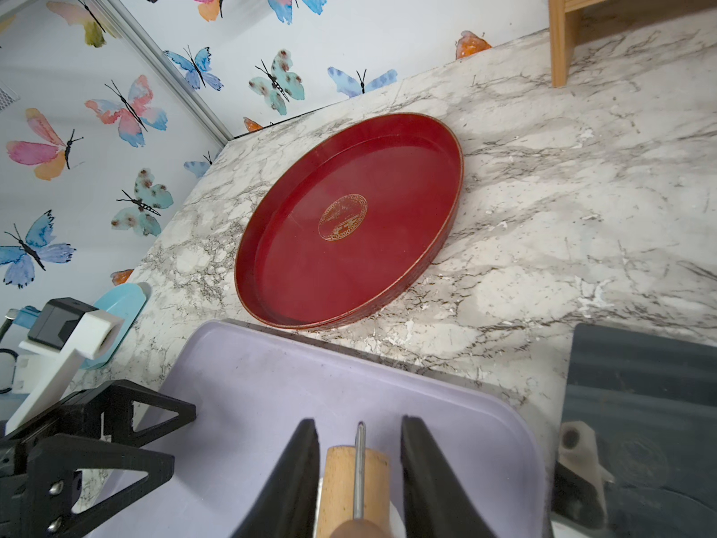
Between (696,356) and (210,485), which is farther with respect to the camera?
(210,485)

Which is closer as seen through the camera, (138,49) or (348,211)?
(348,211)

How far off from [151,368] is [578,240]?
50.4cm

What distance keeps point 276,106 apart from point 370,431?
691 millimetres

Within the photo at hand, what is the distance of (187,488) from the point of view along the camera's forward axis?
0.887ft

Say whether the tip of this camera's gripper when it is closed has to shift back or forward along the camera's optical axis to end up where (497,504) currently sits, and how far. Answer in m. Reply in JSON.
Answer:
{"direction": "forward", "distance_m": 0.075}

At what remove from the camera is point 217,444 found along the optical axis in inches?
11.11

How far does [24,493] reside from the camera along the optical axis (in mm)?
172

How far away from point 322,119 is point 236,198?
0.22 metres

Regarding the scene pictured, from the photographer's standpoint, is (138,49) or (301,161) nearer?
(301,161)

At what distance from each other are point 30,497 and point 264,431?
0.467ft

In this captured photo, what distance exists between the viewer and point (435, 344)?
23.8 centimetres

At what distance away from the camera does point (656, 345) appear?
16.5 cm

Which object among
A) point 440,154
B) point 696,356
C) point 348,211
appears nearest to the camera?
point 696,356

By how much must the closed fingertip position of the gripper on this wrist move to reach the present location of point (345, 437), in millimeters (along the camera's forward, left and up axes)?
(132, 9, -69)

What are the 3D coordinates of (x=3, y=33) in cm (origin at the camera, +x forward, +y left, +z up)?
(51.5, 62.6, 38.6)

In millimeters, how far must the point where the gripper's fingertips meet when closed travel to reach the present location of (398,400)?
140

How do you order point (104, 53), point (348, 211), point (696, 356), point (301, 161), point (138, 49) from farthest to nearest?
1. point (138, 49)
2. point (104, 53)
3. point (301, 161)
4. point (348, 211)
5. point (696, 356)

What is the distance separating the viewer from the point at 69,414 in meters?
0.23

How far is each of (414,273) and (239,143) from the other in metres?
0.66

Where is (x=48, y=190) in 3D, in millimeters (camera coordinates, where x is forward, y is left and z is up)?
(570, 604, 142)

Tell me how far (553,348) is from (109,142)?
86.0 cm

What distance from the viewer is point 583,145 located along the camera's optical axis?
0.27 m

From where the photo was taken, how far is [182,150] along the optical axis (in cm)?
76.0

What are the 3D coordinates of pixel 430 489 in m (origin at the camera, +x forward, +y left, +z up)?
(0.068, -0.016, -0.046)

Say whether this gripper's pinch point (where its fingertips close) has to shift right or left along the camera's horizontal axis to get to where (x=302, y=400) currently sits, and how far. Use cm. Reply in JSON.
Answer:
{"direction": "left", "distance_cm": 4.9}

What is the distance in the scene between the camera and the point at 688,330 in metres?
0.17
